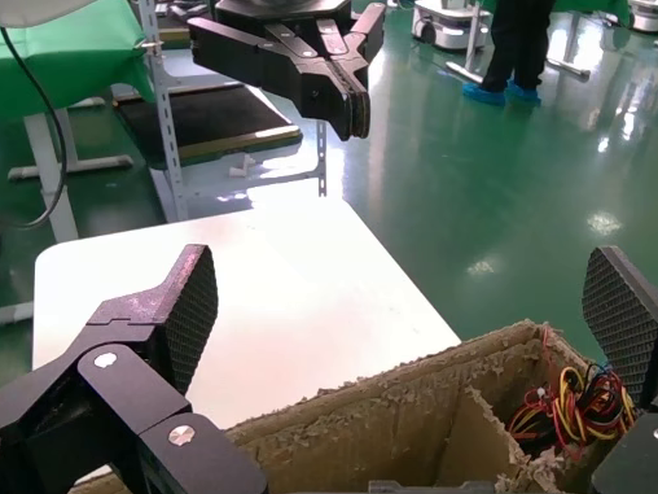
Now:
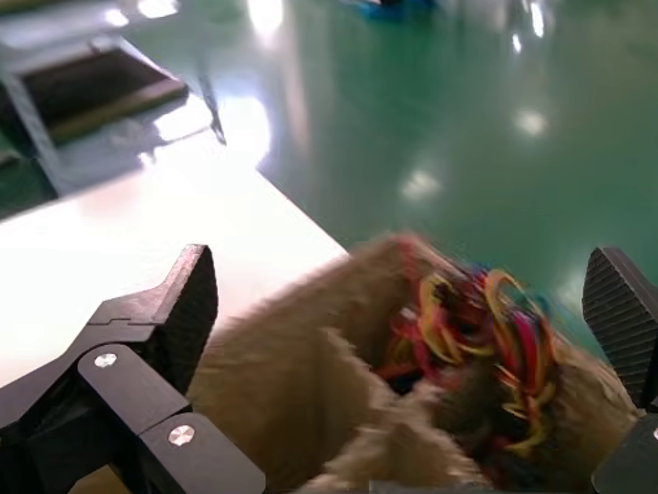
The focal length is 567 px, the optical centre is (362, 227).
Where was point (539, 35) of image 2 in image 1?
[628, 141]
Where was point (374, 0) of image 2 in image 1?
[476, 79]
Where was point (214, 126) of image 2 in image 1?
[320, 175]
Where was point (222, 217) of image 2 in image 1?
[336, 264]
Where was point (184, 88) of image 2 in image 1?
[299, 135]
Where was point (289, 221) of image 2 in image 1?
[396, 280]
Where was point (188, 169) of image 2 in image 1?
[309, 214]
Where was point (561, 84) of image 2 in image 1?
[646, 194]
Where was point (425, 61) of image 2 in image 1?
[515, 146]
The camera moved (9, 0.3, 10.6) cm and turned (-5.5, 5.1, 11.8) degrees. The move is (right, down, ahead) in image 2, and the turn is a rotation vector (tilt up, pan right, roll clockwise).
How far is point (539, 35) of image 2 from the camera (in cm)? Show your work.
Same point in image 1: (628, 141)
Lens distortion: small
Corrected for the turn = (628, 141) rotated by (5.5, -5.1, -11.8) degrees = (546, 41)
Disparity in x = 546 − 539 = 7 px, too small to triangulate
Depth by eye ≈ 297.1 cm
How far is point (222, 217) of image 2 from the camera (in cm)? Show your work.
Same point in image 1: (336, 264)
Lens distortion: small
Corrected for the turn = (336, 264) rotated by (5.5, -5.1, -11.8) degrees = (288, 220)
Disparity in x = 288 − 222 = 66 px
Pixels from centre = 288 − 362 = -74 px
Depth = (focal length × move right − pixels from centre × move ahead) / disparity = (567 × 9 − (-74) × 10.6) / 66 = (5103 − (-784.4)) / 66 = 5887.4 / 66 = 89.2 cm
